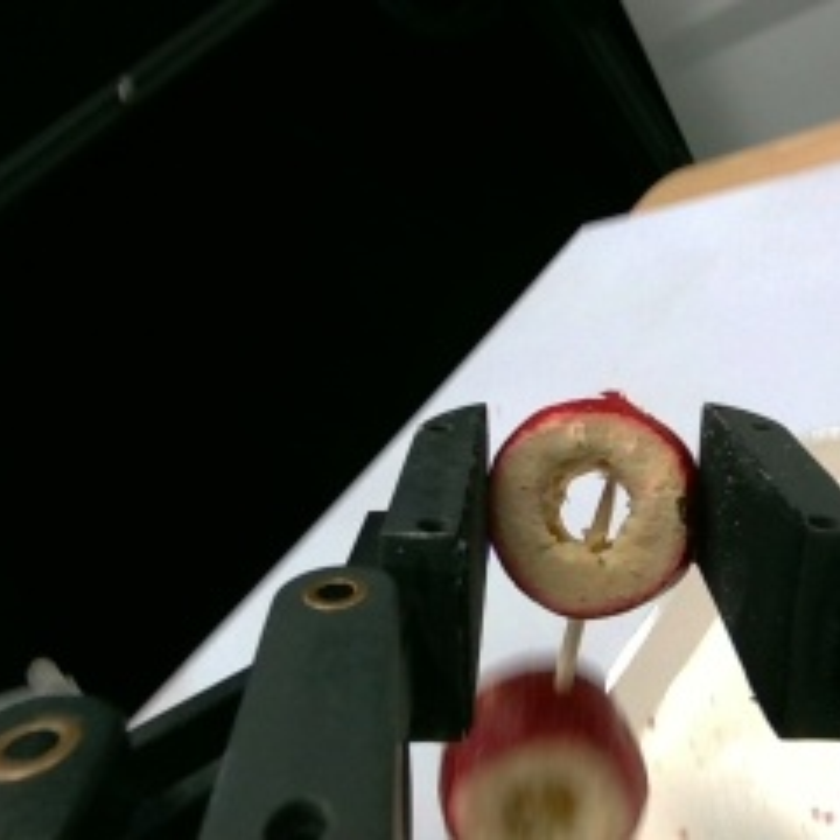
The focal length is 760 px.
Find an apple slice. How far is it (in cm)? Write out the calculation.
Position in the image: (544, 778)
Edge pixels: (446, 752), (638, 752)
Apparent size = 638 - 446 = 192 px
Actual size ≈ 3.1 cm
Distance = focal length * actual size / apparent size = 760 * 3.1 / 192 = 12.3 cm
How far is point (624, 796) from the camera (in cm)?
11.9
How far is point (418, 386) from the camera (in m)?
1.400
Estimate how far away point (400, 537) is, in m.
0.070
